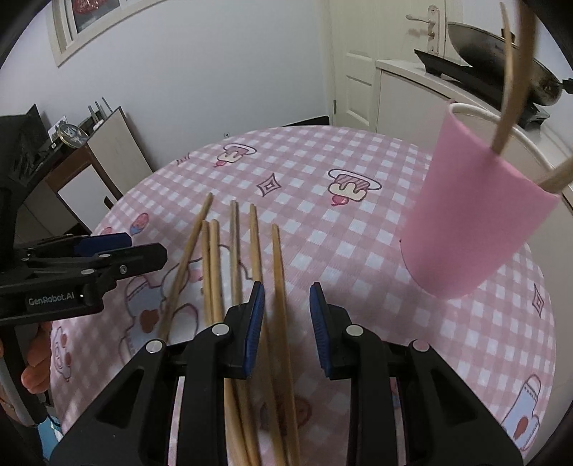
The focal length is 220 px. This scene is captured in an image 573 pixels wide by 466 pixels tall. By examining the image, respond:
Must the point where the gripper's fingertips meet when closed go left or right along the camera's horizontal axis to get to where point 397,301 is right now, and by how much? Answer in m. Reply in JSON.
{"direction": "right", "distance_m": 0.074}

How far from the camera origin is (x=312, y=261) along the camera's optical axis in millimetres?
159

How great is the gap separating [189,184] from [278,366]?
21.2 cm

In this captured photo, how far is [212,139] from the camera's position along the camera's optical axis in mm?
1390

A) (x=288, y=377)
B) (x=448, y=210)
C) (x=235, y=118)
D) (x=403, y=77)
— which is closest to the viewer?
(x=448, y=210)

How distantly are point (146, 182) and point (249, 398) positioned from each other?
11.34 inches

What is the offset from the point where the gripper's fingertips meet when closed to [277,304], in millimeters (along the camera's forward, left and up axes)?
(12, 6, -10)

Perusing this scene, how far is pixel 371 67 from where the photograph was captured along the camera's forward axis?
2.873ft

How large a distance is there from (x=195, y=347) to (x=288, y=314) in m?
0.080

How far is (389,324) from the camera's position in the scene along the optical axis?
0.122 m

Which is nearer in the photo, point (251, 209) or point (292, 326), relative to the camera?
point (292, 326)

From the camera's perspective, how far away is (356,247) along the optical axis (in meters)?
0.160

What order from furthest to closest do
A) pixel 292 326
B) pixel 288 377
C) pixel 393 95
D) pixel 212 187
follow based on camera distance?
pixel 393 95, pixel 212 187, pixel 292 326, pixel 288 377

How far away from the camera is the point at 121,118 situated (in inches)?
34.55

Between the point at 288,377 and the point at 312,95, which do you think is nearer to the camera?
the point at 288,377

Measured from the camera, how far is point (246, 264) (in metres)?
0.165

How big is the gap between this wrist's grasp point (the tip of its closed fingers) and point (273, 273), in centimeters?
3.1

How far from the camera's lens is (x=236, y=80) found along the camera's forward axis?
1135 millimetres

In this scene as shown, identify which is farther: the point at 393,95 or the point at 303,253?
the point at 393,95

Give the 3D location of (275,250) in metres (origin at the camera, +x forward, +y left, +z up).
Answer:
(0.168, 0.008, -0.013)

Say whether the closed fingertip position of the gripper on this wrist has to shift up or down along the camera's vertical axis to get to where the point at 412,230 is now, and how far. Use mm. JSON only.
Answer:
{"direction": "up", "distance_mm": 39}

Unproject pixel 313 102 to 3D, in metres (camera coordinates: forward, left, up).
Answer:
(1.428, -0.211, 0.974)

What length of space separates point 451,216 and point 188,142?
1.578 m

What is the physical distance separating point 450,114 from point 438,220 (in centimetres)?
5.7

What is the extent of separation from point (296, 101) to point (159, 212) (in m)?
1.508

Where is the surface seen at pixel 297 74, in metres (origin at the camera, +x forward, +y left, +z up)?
(1.221, -0.081, 1.081)

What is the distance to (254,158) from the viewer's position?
9.77 inches
